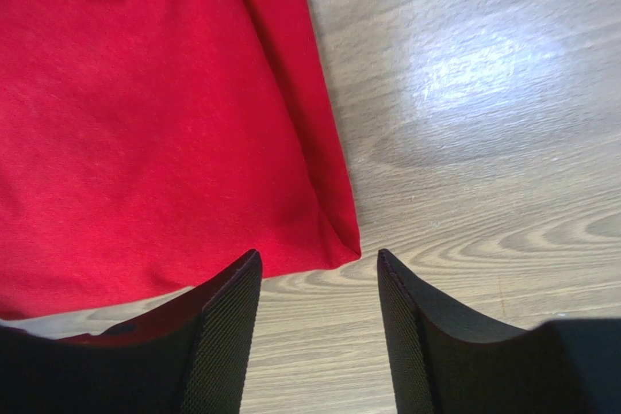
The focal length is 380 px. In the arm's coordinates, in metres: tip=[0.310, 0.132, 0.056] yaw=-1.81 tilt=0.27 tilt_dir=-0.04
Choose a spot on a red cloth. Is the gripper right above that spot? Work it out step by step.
Red cloth: pixel (153, 157)
Spot straight below the gripper: (325, 207)
Error right in the image: about -0.076 m
Error up in the image: about 0.027 m
Image right, in the arm's axes = (cos(yaw), sin(yaw)) = (cos(-1.81), sin(-1.81)) = (-0.237, -0.972)
Image up, in the arm's axes = (-sin(yaw), cos(yaw)) = (0.972, -0.237)
Move = error right * image right + error up * image up = -0.076 * (-0.237, -0.972) + 0.027 * (0.972, -0.237) = (0.044, 0.067) m
Goal = tip + move = (0.310, 0.132) + (0.044, 0.067) = (0.354, 0.199) m
Length of the move = sqrt(0.044^2 + 0.067^2) = 0.080 m
Lined up (within 0.02 m)? 0.080 >= 0.02, so no
